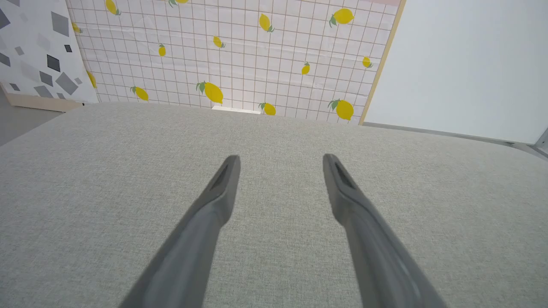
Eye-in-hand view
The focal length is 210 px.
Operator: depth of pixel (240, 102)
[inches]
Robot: About 38.6 inches
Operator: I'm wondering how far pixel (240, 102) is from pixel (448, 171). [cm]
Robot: About 81.7 centimeters
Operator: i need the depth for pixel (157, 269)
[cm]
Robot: About 5.6 centimeters
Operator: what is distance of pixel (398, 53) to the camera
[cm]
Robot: About 97.8 centimeters
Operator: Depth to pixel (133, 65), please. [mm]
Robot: About 920 millimeters
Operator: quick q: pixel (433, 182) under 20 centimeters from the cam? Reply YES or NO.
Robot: NO
